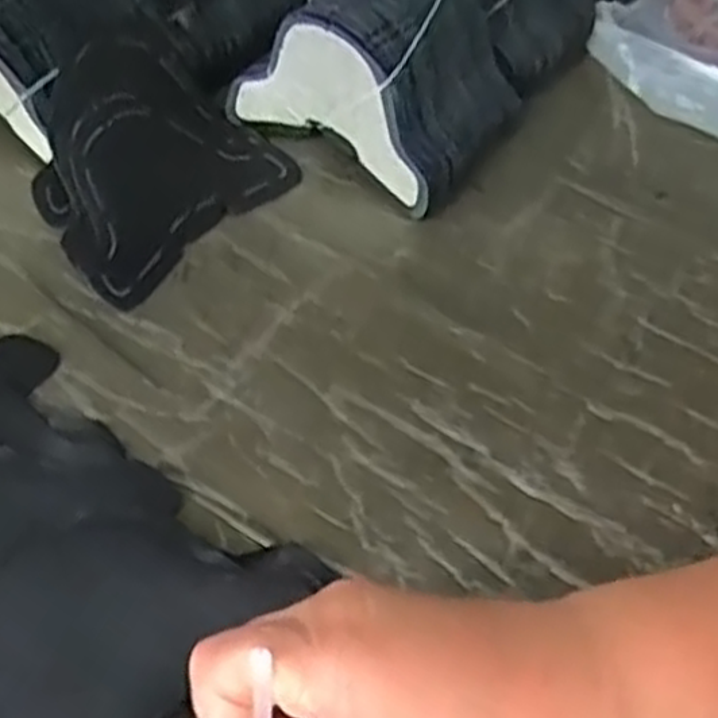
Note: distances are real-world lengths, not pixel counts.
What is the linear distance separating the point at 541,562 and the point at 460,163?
233mm

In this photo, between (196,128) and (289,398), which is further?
(196,128)

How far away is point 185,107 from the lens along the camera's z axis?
53.9 cm

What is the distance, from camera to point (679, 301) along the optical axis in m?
0.502

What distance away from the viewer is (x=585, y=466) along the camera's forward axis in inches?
17.08

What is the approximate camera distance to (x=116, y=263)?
0.481m

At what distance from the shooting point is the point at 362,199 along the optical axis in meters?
0.537

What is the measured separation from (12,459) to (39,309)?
0.092 meters

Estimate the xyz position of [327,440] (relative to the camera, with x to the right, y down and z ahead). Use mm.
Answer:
(-14, 36, 436)

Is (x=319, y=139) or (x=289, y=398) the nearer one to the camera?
(x=289, y=398)

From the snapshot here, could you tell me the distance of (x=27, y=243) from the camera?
1.628 feet

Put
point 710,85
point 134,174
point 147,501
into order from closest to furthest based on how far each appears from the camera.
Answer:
point 147,501 < point 134,174 < point 710,85

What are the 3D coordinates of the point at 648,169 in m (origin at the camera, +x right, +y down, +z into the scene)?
(0.167, -0.110, 0.569)

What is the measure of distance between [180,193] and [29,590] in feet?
0.734

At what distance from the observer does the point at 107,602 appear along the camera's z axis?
36.6 centimetres

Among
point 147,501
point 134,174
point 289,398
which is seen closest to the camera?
point 147,501

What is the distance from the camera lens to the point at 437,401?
1.488 feet

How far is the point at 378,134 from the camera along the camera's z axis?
51.0 centimetres

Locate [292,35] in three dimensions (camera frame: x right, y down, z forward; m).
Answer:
(-0.034, -0.163, 0.498)

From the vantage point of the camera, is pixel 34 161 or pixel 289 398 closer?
pixel 289 398

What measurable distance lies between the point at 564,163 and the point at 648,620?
333 millimetres

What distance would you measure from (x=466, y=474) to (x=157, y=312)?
0.169 metres

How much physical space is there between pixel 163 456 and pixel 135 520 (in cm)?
4.3
